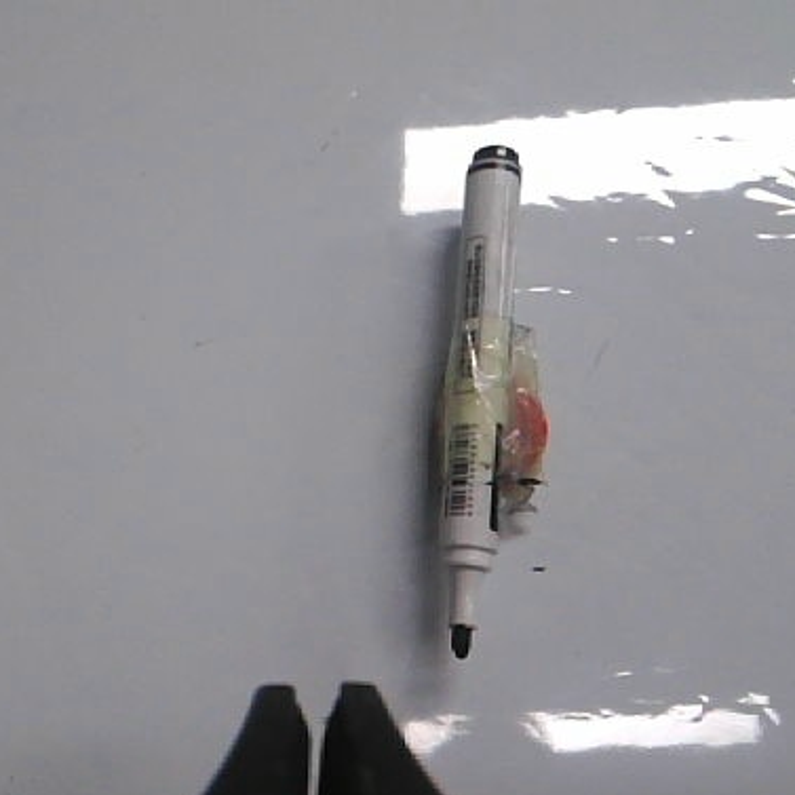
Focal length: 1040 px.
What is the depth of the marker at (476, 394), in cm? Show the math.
True size ≈ 13.6 cm
Endpoints: (464, 657), (488, 149)
Apparent size = √((488 - 464)² + (657 - 149)²) = 509 px
Distance from the camera = focal length × true size / apparent size = 1040 × 13.6 / 509 = 27.8 cm
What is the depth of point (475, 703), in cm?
26.5
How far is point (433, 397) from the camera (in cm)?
28.7
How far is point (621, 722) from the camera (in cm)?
26.4
